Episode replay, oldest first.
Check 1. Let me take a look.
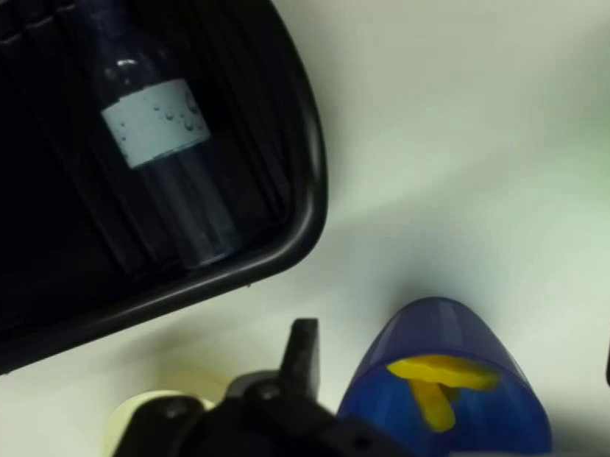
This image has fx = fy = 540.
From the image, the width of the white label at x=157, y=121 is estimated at 0.04 metres.
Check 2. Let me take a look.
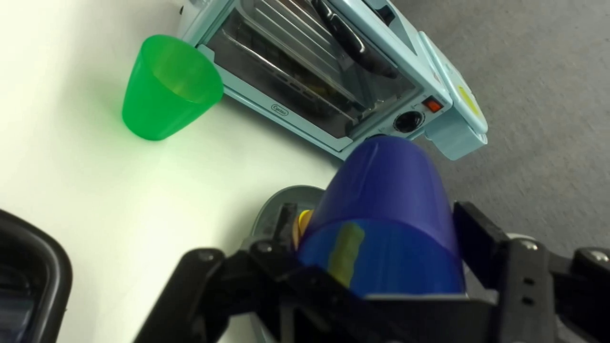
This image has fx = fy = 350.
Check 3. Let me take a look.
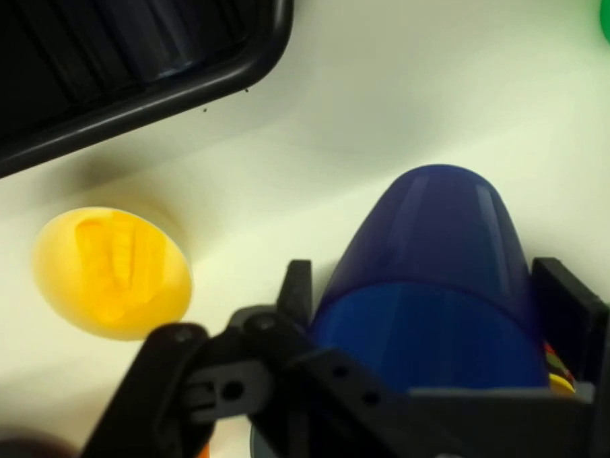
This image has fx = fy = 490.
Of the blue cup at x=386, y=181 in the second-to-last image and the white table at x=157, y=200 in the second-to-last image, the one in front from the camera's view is the blue cup.
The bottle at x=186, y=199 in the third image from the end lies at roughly 0.23 metres from the camera.
